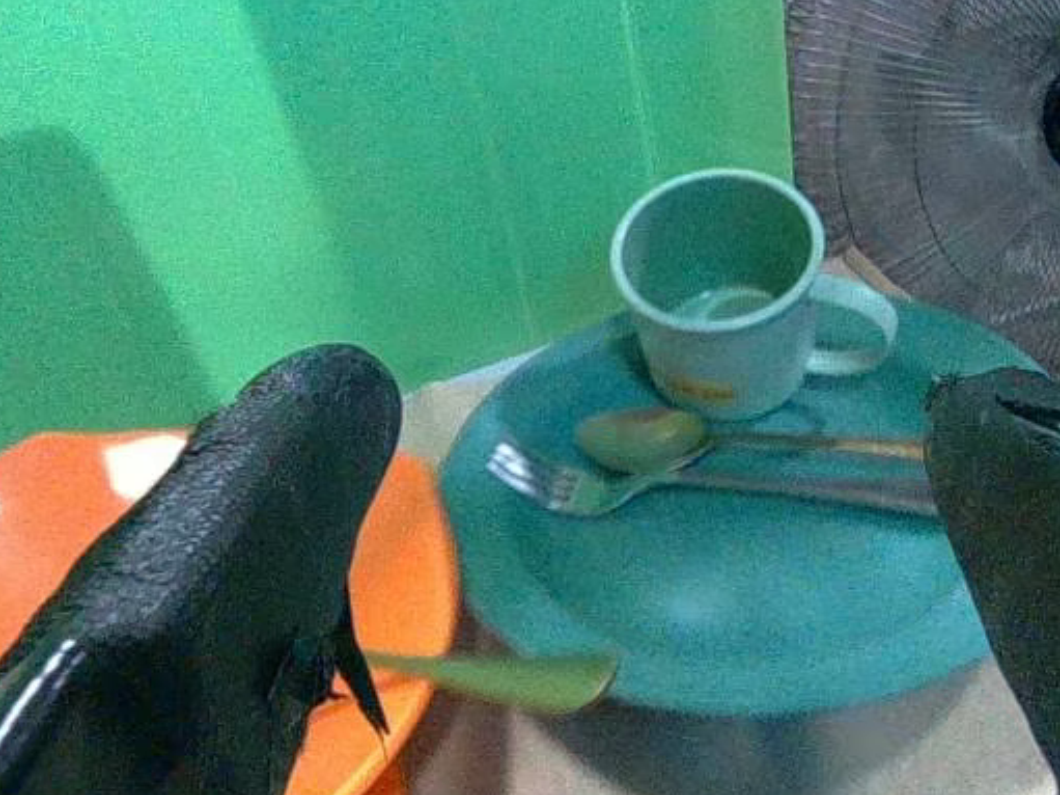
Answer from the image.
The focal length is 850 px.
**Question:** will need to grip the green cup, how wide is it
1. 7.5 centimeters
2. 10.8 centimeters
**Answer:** 1

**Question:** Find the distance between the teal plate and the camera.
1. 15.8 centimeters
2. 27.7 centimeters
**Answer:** 2

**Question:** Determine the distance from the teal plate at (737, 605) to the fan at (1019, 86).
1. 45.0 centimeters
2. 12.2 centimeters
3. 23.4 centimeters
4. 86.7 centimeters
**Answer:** 1

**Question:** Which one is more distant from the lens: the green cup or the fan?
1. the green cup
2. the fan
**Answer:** 2

